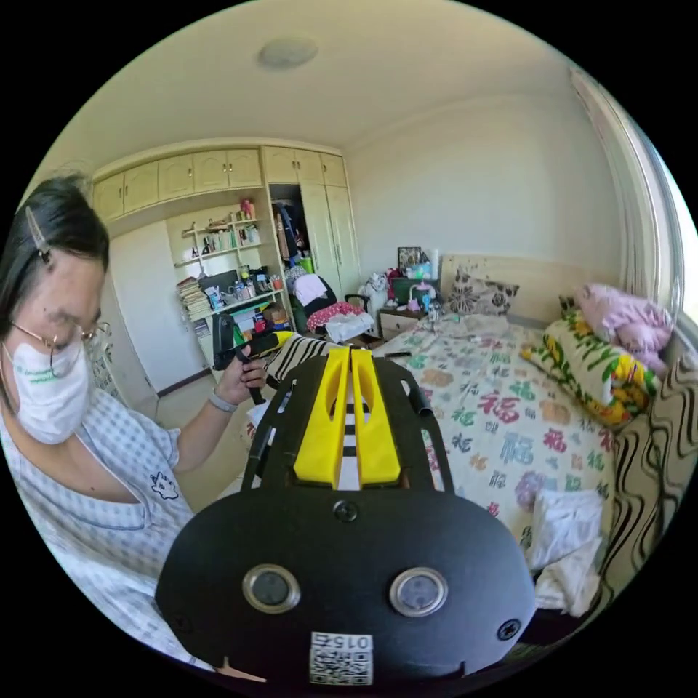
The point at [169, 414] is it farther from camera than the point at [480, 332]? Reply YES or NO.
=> YES.
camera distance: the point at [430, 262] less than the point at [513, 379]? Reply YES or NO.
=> NO.
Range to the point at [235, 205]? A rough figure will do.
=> Approximately 7 ft.
